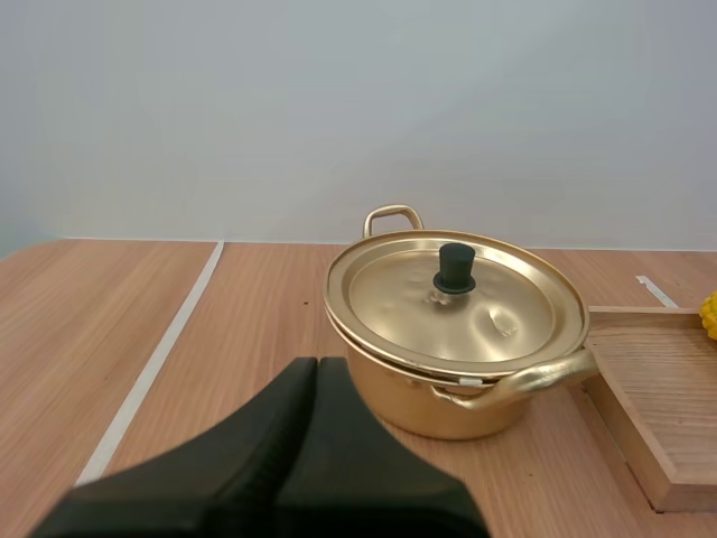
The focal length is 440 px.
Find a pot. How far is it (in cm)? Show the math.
Pixel: (459, 325)
Edge pixels: (325, 288), (576, 381)
Size in the image = sqrt((576 - 325)^2 + (381 - 288)^2) = 268 px
True size: about 15.6 cm
Depth = focal length * true size / size in the image = 440 * 15.6 / 268 = 25.6 cm
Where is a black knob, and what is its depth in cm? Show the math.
Pixel: (456, 257)
Edge pixels: (454, 243), (454, 294)
Size in the image = 294 - 243 = 51 px
True size: about 3.2 cm
Depth = focal length * true size / size in the image = 440 * 3.2 / 51 = 27.6 cm
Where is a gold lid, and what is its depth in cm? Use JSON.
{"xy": [521, 318], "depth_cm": 26.5}
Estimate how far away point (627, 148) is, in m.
0.445
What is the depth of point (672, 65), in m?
0.404
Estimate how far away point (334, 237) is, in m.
0.496
